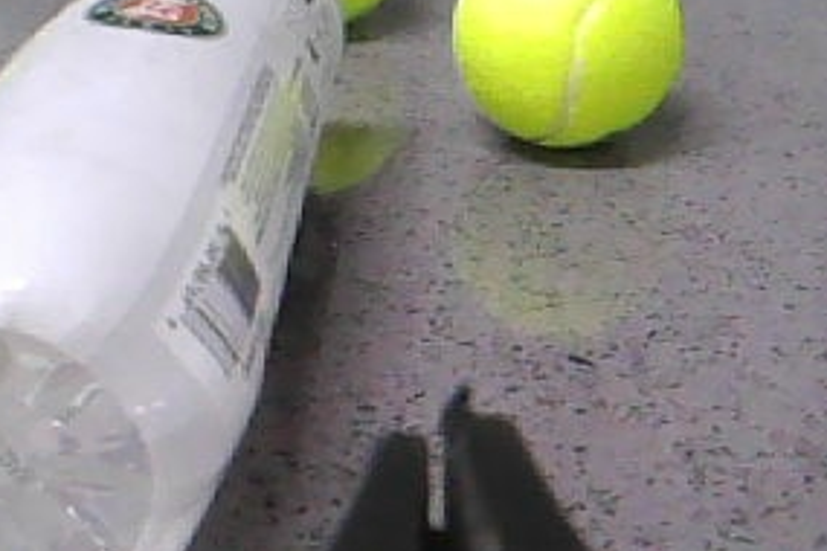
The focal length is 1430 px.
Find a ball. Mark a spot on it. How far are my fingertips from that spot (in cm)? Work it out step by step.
Where the fingertips would meet: pixel (456, 532), depth ≈ 11.7 cm
Ball: pixel (567, 30), depth ≈ 39.1 cm
Forward = object depth - fingertip depth = 39.1 - 11.7 = 27.4 cm
Right of the fingertips ≈ 3.7 cm
Down from the fingertips ≈ -6.2 cm
Total distance = sqrt(forward^2 + right^2 + down^2) = sqrt(27.4^2 + 3.7^2 + (-6.2)^2) = 28.3 cm
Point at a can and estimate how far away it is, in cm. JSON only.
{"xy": [97, 262], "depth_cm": 21.9}
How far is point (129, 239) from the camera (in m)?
0.23
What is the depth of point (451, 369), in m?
0.31
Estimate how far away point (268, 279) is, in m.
0.26
